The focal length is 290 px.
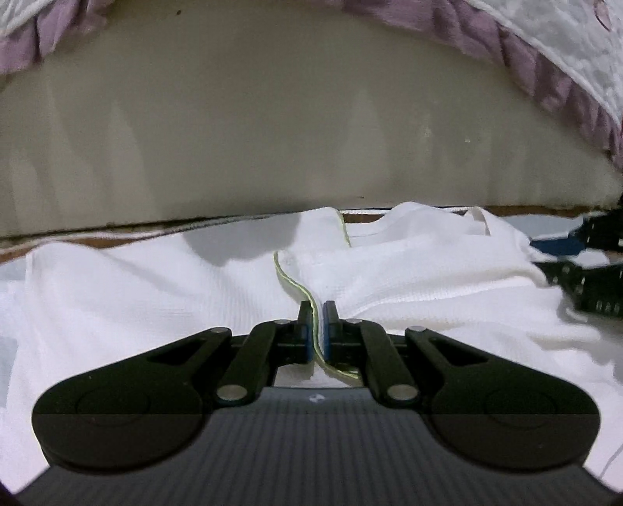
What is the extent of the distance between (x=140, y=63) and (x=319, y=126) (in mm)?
142

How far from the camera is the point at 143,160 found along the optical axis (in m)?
0.193

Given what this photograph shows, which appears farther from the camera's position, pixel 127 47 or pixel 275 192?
pixel 275 192

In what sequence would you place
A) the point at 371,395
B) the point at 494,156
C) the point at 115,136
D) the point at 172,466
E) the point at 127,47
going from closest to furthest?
the point at 172,466 → the point at 371,395 → the point at 127,47 → the point at 115,136 → the point at 494,156

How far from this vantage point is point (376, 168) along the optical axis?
0.230m

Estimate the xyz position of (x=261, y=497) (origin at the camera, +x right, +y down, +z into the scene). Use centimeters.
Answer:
(-0.9, 4.2, 3.5)

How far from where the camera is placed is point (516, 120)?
205 mm

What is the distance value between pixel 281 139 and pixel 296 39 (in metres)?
0.077

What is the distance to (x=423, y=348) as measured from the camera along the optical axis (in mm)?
84

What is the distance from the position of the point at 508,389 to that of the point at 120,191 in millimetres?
276

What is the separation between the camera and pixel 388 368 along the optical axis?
0.239 feet

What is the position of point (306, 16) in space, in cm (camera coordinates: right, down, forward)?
(-0.5, -15.2, 14.2)

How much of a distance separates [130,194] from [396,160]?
227mm

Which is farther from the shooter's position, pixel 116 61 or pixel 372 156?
pixel 372 156

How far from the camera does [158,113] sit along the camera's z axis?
0.562 ft

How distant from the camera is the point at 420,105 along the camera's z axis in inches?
7.69

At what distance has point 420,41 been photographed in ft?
0.519
